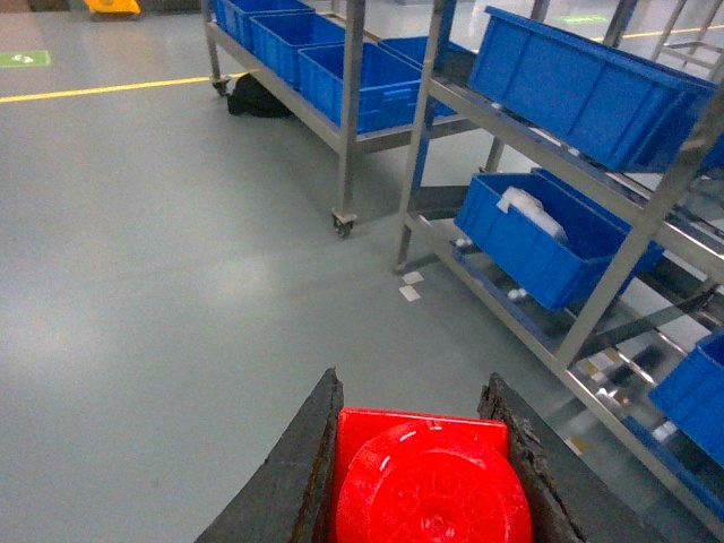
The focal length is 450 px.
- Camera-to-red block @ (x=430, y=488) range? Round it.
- I'd estimate 3 in.
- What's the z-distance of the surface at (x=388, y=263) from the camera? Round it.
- Estimated at 64 in.
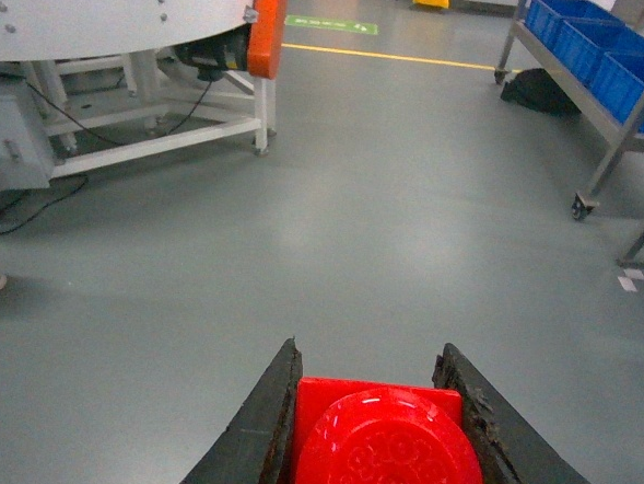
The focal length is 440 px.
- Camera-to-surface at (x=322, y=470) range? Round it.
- I'd estimate 3 in.
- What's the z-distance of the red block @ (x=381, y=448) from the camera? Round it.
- Estimated at 3 in.
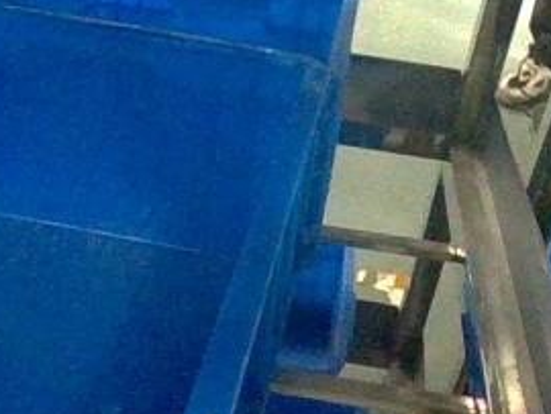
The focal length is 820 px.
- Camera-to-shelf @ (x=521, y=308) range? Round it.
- I'd estimate 25 in.
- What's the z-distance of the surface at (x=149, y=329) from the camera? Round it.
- Estimated at 21 in.
